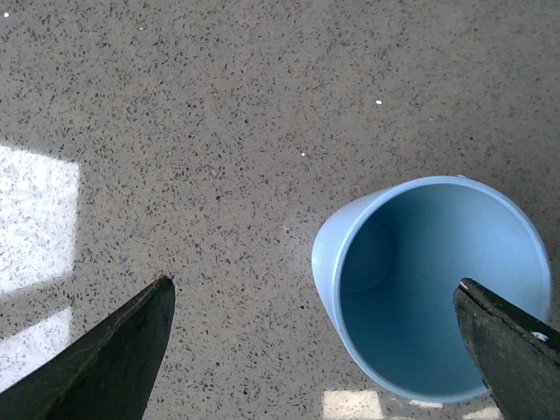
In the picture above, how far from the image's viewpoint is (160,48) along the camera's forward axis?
0.214 meters

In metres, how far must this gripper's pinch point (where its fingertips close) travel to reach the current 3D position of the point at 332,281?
0.014

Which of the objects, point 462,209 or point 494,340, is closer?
point 494,340

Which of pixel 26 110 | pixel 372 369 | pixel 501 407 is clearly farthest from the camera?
pixel 26 110

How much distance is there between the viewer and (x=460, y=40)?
0.230 metres

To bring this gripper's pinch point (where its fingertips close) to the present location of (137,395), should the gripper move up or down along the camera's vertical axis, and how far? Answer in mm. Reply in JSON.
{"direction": "down", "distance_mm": 21}

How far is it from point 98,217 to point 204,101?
9.6 centimetres

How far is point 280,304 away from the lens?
218 mm

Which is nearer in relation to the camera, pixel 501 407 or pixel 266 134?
pixel 501 407

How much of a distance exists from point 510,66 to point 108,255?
0.289 m

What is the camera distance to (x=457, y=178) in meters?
0.116

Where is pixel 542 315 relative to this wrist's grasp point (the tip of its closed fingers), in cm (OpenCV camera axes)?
(8.0, 1.3, 1.6)

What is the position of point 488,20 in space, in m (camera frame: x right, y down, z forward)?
(0.141, -0.131, 0.232)

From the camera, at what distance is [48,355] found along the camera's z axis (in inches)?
8.17

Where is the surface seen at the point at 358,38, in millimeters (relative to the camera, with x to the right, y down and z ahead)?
(51, -114, 225)

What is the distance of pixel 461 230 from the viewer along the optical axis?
0.495 ft

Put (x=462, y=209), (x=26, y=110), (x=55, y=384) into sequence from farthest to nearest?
1. (x=26, y=110)
2. (x=462, y=209)
3. (x=55, y=384)

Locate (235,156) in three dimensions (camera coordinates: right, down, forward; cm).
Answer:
(-2.7, -3.6, 21.6)

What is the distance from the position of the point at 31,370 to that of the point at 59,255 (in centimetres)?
7.1

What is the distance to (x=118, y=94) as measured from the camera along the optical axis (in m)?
0.211

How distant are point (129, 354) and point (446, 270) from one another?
0.145 metres

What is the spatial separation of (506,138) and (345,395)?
0.653ft

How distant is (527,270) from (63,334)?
24.0cm

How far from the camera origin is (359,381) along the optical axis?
22.2 centimetres

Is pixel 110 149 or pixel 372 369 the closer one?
pixel 372 369

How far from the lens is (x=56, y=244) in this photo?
0.680 ft

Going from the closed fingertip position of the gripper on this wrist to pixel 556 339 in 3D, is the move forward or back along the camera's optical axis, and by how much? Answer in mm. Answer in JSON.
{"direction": "back", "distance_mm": 28}
